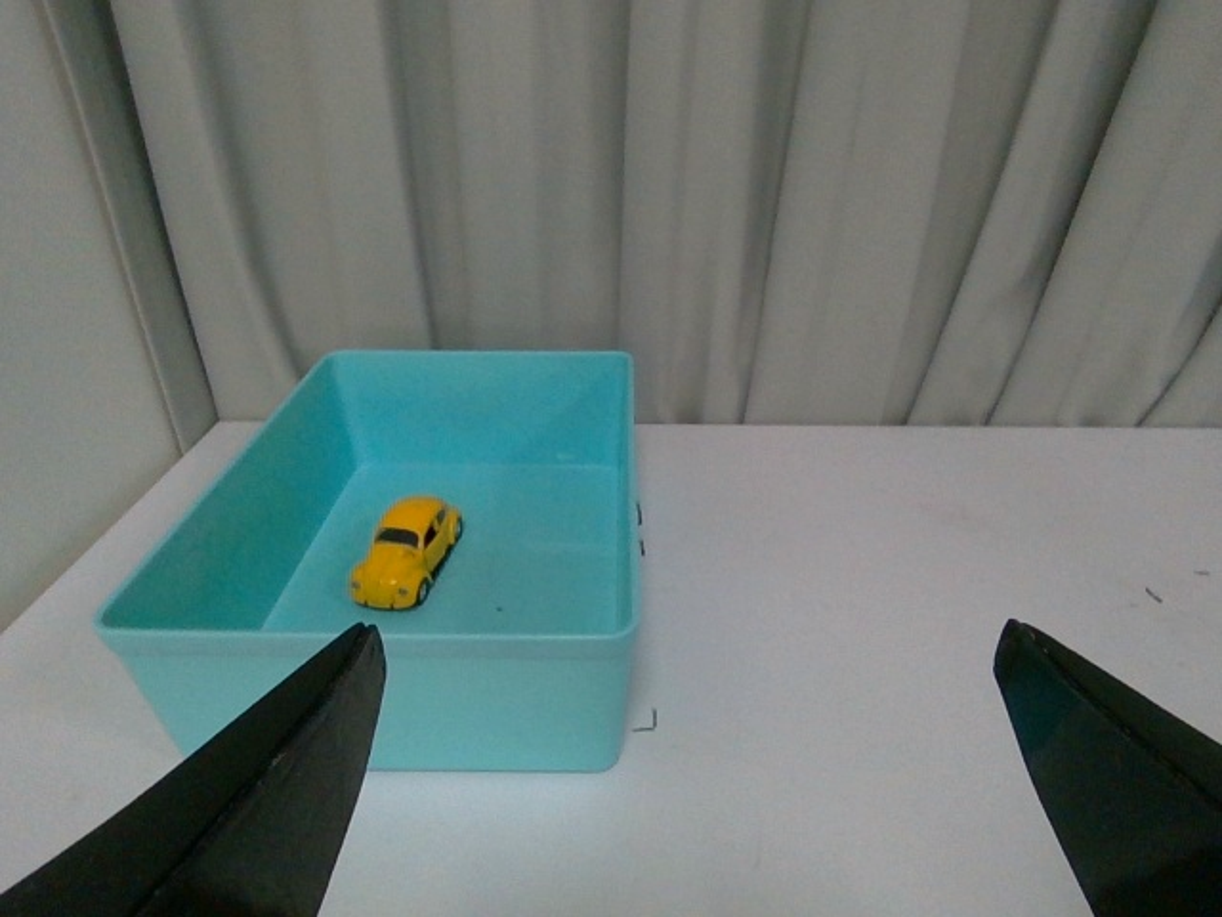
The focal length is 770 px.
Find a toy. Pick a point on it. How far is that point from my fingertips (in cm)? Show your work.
Where the fingertips would meet: at (677, 630), depth ≈ 10.2 cm
Toy: at (407, 551), depth ≈ 47.4 cm
Forward = object depth - fingertip depth = 47.4 - 10.2 = 37.2 cm
Right of the fingertips ≈ -13.5 cm
Down from the fingertips ≈ 2.9 cm
Distance = sqrt(forward^2 + right^2 + down^2) = sqrt(37.2^2 + (-13.5)^2 + 2.9^2) = 39.7 cm
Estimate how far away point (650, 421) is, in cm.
66.2
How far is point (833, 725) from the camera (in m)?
0.412
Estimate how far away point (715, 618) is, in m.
0.483
